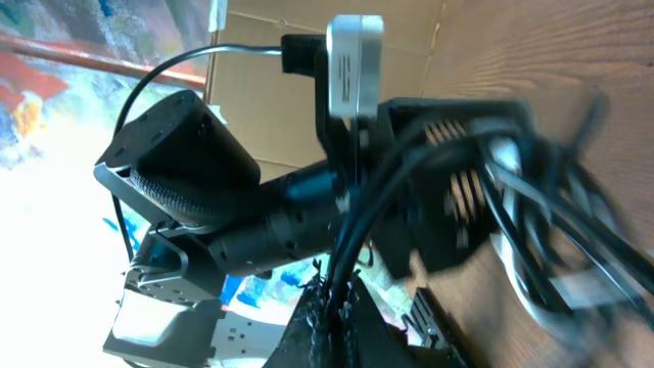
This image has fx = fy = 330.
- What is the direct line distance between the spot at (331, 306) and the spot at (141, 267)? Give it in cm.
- I get 18.1 cm.
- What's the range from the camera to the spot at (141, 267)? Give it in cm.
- Somewhere near 21.2 cm.
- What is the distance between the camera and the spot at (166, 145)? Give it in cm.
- Estimated at 15.5 cm.
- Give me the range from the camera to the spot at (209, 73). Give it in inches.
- The spot at (209, 73) sits about 35.6 in away.
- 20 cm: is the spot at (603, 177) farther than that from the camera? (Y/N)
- Y.
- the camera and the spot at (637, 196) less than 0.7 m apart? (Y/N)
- Y.
